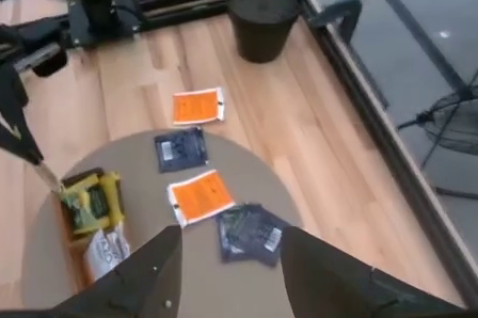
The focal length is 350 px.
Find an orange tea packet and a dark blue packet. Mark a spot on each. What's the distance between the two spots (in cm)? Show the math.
Orange tea packet: at (200, 199), depth ≈ 48.3 cm
Dark blue packet: at (180, 145), depth ≈ 52.5 cm
Gap across the image ≈ 8.4 cm
Depth gap = 52.5 - 48.3 = 4.2 cm
Total distance = √(gap across the image² + depth gap²) = √(8.4² + 4.2²) = 9.4 cm
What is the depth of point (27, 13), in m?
0.69
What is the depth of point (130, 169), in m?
0.52
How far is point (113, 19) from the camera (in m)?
0.62
